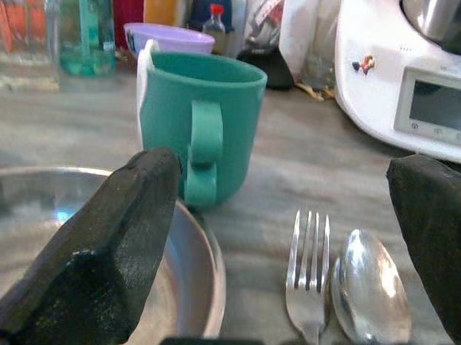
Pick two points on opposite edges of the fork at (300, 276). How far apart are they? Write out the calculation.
Real size ≈ 2.2 cm
Edge pixels: (287, 276), (326, 278)
Size in pixels = √((326 - 287)² + (278 - 276)²) = 39 px
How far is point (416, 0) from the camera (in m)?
0.409
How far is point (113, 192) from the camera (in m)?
0.069
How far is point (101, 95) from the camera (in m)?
0.385
